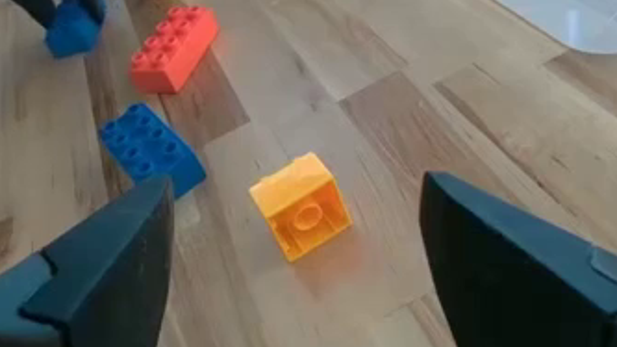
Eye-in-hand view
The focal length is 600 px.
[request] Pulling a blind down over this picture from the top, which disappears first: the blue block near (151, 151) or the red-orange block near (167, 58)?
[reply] the red-orange block
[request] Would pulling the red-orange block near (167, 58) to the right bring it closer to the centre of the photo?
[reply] yes
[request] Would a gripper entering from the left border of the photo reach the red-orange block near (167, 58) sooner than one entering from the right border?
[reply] yes
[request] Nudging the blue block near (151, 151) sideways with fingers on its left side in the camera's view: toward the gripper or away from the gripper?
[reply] toward the gripper
